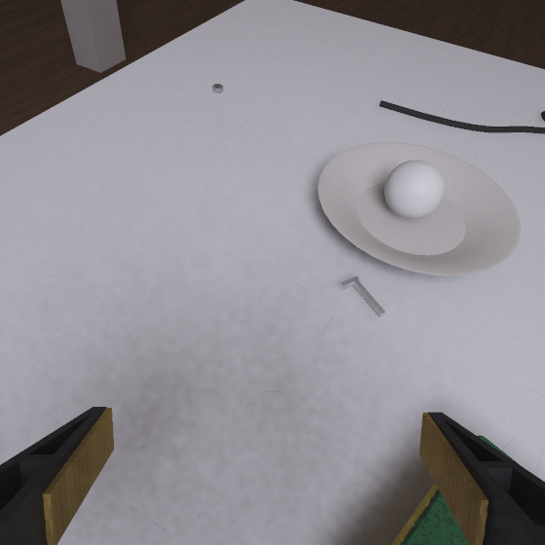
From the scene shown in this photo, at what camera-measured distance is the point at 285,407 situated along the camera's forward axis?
9.48 inches

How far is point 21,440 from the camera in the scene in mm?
219

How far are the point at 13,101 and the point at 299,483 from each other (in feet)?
7.229

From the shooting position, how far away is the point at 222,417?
9.24 inches

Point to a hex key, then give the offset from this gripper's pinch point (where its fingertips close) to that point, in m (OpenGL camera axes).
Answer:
(363, 294), offset (0.061, 0.035, -0.152)

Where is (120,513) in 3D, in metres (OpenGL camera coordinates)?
(-0.069, -0.109, -0.202)

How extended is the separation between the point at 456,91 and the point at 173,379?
17.48 inches

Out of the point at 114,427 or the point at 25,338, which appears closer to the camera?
the point at 114,427

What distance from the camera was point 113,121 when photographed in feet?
1.331

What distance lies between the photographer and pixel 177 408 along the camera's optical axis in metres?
0.236

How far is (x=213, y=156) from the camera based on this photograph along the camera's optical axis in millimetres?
383

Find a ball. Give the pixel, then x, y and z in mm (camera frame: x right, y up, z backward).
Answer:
(414, 189), at (99, 58, -313)

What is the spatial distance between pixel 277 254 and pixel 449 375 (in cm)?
13.4

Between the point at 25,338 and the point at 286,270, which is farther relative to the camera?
the point at 286,270

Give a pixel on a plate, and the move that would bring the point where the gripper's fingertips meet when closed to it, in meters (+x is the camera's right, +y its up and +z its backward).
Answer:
(431, 240), offset (0.119, 0.072, -0.191)

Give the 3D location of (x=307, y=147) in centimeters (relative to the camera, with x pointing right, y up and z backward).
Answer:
(3.1, 11.3, -40.3)

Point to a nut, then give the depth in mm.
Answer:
(217, 88), 450 mm

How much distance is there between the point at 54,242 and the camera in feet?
0.999

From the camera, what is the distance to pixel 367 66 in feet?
1.708

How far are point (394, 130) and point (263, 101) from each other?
133 millimetres

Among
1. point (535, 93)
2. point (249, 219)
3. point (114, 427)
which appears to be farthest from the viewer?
point (535, 93)
